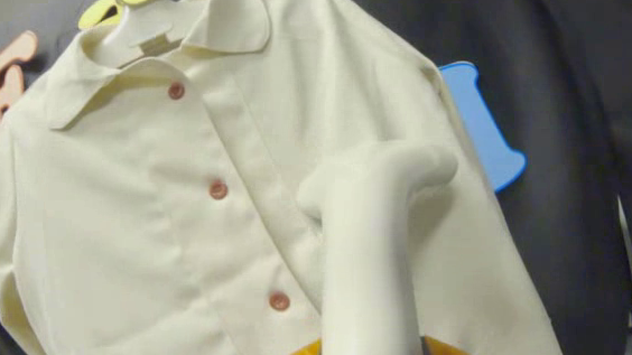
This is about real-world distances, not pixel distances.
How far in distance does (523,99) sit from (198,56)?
664 mm

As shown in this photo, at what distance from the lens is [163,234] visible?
0.250 metres

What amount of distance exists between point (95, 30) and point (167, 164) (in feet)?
0.698

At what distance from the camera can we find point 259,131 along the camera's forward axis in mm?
284

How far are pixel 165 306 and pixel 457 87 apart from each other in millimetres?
665

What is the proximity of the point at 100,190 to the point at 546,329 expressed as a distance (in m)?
0.378

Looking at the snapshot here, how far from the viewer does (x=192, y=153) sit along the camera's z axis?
10.68 inches

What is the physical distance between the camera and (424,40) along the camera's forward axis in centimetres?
71.8

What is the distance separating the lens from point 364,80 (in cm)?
30.8

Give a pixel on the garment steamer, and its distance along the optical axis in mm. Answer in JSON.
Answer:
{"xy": [377, 330], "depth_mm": 107}

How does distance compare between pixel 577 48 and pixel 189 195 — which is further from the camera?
pixel 577 48

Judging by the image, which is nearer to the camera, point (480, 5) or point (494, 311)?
point (494, 311)

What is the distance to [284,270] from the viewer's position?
0.249 meters

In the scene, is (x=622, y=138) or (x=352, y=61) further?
(x=622, y=138)

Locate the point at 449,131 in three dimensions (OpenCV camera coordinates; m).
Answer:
(0.110, -0.045, 0.288)

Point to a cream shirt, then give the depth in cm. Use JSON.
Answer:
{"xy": [192, 218], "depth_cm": 25.6}

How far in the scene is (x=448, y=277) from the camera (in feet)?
0.834

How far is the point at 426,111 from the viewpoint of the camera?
29.4 cm

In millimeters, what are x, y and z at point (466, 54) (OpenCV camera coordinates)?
(320, -317, 718)

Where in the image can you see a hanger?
(147, 34)
